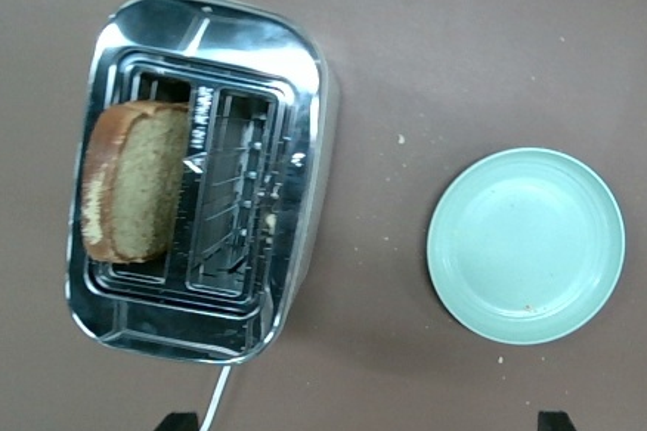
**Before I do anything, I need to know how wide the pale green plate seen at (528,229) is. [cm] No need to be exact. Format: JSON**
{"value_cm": 20}

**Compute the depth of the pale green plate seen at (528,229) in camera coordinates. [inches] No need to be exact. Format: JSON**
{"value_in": 23}

